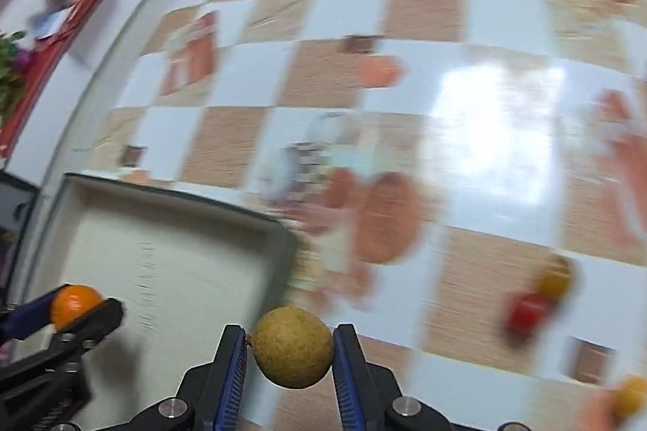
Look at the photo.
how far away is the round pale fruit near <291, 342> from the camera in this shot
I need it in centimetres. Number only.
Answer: 11.0
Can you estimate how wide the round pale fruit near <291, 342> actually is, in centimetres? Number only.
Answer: 2.7
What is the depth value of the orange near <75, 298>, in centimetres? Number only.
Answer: 18.9
